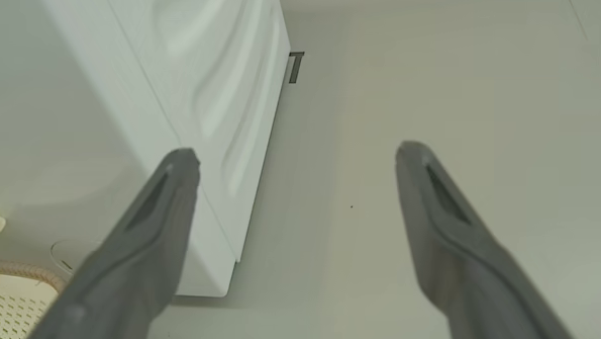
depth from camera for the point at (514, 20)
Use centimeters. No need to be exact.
about 76 cm
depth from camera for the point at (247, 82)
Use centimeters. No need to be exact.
about 58 cm
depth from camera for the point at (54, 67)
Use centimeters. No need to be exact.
about 29 cm
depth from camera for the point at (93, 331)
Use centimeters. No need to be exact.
about 7 cm
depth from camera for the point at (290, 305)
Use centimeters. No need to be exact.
about 53 cm
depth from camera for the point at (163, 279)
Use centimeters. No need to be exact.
about 9 cm
